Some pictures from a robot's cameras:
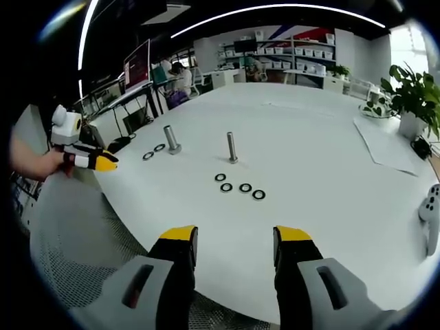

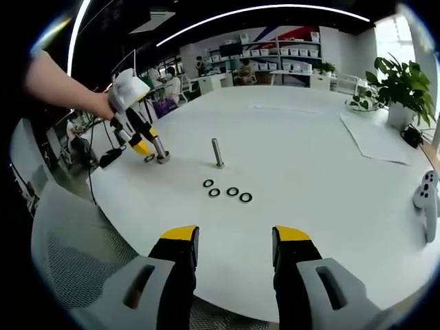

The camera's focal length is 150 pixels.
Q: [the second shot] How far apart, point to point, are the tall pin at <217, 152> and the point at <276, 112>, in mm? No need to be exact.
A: ~322 mm.
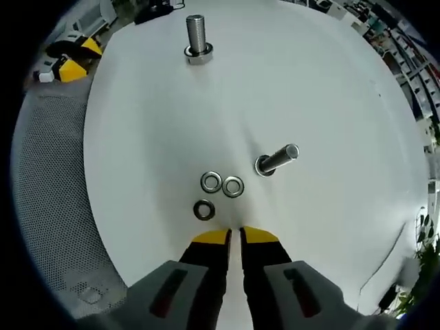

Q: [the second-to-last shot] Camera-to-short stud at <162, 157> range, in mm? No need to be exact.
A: ~329 mm.
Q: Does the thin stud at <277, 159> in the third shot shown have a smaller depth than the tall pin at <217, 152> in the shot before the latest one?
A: Yes.
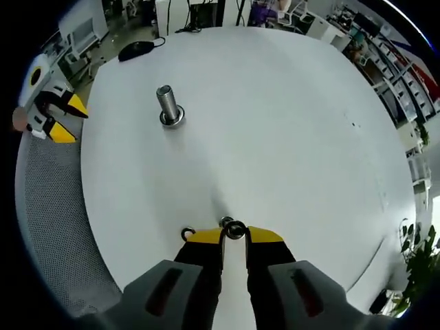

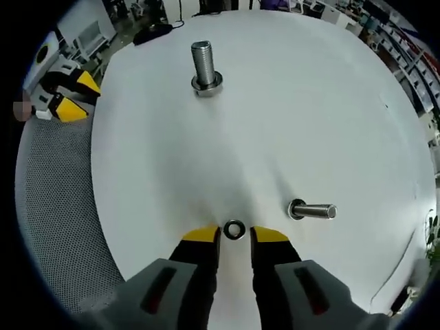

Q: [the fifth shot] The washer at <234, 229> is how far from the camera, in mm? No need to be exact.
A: ~125 mm.
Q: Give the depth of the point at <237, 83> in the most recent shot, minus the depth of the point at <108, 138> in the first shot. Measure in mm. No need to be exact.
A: -1321 mm.
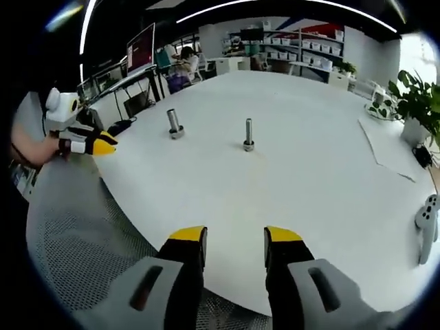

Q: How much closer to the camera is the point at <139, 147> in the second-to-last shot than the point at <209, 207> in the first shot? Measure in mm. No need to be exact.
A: 59 mm.
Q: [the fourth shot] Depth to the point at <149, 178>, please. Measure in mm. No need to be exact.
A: ~173 mm.
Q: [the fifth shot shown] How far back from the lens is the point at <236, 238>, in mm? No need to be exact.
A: ~122 mm.
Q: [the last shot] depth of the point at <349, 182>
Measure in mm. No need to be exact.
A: ~184 mm.
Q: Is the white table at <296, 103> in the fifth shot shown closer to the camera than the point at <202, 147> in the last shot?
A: Yes.
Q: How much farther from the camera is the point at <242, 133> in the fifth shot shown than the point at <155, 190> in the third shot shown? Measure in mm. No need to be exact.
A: 23 mm.
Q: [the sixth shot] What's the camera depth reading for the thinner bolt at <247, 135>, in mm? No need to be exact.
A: ~248 mm.
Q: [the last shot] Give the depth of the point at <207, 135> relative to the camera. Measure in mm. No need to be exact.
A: ~314 mm.
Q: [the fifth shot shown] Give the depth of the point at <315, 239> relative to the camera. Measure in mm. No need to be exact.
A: ~118 mm.
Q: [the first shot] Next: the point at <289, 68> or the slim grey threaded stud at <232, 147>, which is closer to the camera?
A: The slim grey threaded stud at <232, 147>.
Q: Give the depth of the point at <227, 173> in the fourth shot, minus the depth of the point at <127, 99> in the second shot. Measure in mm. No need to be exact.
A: -29 mm.
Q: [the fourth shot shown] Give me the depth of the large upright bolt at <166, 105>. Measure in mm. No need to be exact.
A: ~156 mm.
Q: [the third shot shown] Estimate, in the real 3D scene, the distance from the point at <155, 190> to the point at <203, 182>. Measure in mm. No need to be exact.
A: ~49 mm.
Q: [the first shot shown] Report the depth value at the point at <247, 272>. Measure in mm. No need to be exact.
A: ~128 mm.
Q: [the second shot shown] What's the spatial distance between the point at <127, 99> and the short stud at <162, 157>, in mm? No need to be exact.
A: ~163 mm.
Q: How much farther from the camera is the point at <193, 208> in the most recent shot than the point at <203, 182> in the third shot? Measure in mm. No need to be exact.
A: 60 mm.
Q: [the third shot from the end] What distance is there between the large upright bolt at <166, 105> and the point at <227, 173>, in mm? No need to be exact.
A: ~117 mm.
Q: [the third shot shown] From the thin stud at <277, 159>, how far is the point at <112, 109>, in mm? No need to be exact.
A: ~206 mm.
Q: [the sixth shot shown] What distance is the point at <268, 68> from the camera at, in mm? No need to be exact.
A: ~4253 mm.
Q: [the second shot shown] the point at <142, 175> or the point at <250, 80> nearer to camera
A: The point at <142, 175>.
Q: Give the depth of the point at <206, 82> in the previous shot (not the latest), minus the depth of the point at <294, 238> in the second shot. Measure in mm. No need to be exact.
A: 57 mm.
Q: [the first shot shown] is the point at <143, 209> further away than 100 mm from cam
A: Yes.
